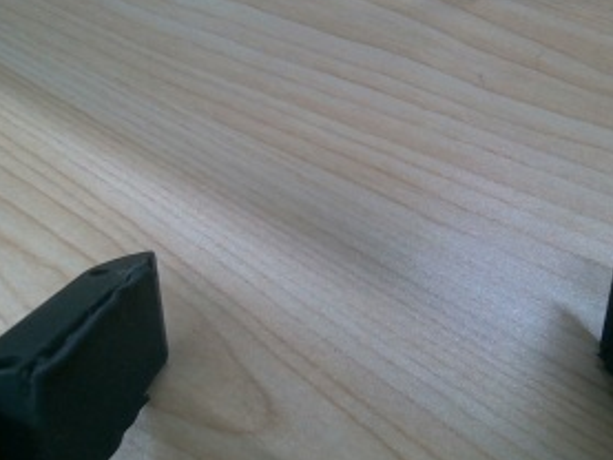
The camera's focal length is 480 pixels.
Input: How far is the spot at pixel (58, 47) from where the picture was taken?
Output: The spot at pixel (58, 47) lies at roughly 14.6 cm from the camera.
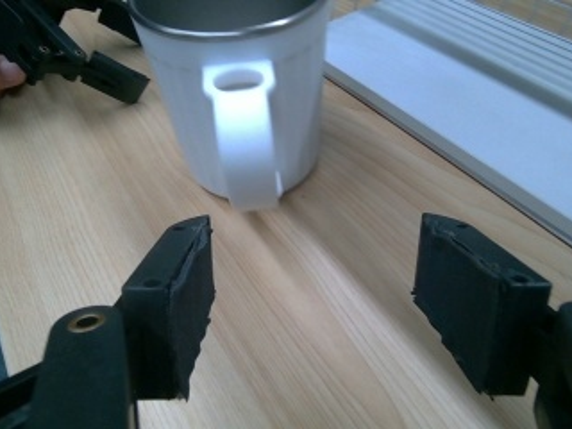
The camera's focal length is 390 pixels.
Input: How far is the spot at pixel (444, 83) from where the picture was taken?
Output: The spot at pixel (444, 83) lies at roughly 25.8 cm from the camera.
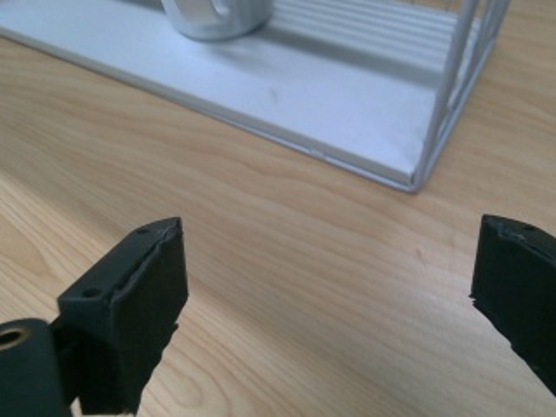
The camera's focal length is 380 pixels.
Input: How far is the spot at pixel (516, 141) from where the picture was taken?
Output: The spot at pixel (516, 141) lies at roughly 21.1 cm from the camera.
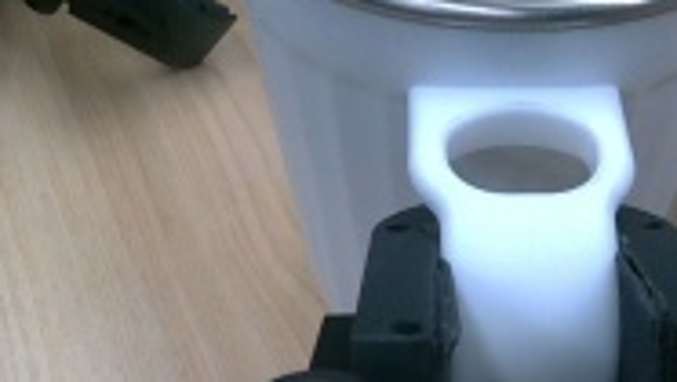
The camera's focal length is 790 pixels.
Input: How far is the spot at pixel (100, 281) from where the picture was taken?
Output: The spot at pixel (100, 281) lies at roughly 20.2 cm from the camera.
